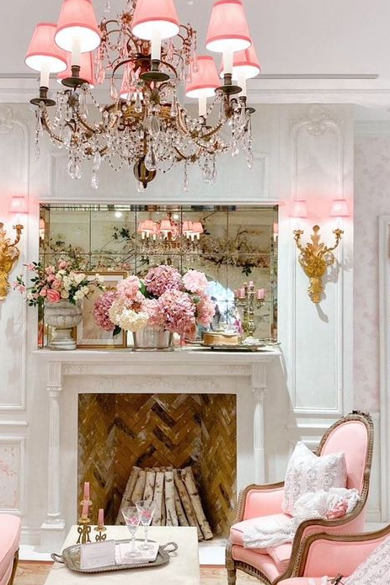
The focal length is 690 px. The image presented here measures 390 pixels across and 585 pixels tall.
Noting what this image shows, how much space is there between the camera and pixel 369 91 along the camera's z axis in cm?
438

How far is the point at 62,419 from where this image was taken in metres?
4.57

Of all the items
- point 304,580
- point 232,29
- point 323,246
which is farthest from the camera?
point 323,246

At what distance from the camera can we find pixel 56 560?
3056mm

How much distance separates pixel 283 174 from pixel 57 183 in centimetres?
151

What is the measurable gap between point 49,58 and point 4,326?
265 cm

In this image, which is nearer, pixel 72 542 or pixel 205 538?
pixel 72 542

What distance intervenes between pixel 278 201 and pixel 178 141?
7.25 feet

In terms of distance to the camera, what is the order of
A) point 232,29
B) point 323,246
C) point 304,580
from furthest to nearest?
point 323,246 → point 304,580 → point 232,29

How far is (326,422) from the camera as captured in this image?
4583mm

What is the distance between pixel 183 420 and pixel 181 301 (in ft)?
3.24

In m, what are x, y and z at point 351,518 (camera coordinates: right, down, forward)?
(0.71, 1.03, 3.22)

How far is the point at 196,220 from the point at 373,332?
1566 mm

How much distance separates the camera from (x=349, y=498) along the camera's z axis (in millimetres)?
3314

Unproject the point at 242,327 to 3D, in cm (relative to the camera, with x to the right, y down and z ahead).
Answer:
(32, 24, 467)

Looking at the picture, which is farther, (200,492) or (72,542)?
(200,492)

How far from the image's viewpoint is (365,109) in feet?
15.7

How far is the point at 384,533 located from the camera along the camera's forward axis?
9.91ft

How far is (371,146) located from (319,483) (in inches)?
107

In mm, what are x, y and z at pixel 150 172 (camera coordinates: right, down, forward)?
(-161, -431, 2466)

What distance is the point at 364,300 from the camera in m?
5.11

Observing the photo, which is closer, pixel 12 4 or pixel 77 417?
pixel 12 4

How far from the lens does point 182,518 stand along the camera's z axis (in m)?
4.69
